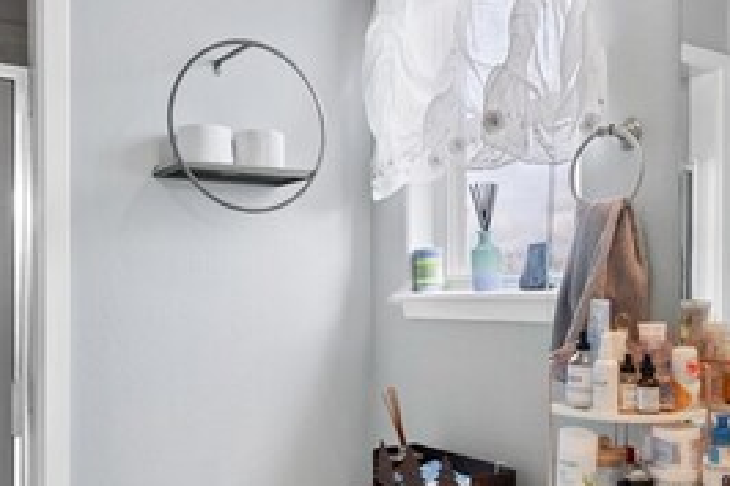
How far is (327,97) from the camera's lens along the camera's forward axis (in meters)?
2.19

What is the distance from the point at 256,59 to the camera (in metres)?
2.07

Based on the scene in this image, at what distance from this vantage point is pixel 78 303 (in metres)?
1.77

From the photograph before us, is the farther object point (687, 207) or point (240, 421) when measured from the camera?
point (240, 421)

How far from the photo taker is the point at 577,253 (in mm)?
1507

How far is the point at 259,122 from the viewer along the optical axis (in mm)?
2066

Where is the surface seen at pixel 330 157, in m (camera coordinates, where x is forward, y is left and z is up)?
(2.18, 0.10, 0.23)

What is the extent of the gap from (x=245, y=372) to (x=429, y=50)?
0.94 m

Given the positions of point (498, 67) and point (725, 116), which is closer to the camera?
point (725, 116)

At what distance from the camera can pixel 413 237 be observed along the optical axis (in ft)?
6.85

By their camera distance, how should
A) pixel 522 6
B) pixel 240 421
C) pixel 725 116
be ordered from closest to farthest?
pixel 725 116
pixel 522 6
pixel 240 421

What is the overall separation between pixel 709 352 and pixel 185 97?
4.34 ft

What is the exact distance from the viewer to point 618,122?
5.08ft

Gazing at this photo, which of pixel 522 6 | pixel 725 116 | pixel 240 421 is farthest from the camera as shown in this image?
pixel 240 421

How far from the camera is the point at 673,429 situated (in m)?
1.30

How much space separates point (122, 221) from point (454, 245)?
0.84 meters

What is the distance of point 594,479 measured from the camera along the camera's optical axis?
52.6 inches

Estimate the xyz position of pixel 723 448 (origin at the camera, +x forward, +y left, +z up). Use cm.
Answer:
(126, -58, -34)

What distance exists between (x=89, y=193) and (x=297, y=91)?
2.10ft

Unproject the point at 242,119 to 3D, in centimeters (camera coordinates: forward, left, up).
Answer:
(204, 32, 31)

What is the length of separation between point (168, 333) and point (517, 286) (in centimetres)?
85

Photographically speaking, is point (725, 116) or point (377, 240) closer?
point (725, 116)

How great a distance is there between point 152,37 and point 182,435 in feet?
3.24
